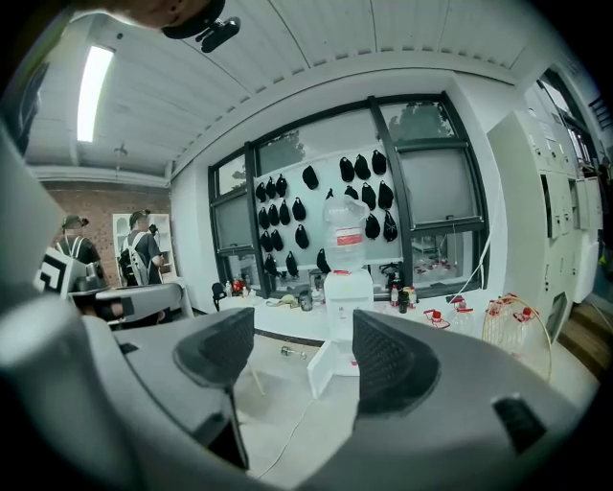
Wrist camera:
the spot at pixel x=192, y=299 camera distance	7.2 feet
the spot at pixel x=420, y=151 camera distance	3.5 feet
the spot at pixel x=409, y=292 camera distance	3.5 feet
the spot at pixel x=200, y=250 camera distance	6.3 feet
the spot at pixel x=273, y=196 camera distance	5.6 feet
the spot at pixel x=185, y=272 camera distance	7.2 feet
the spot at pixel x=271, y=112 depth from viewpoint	4.3 feet
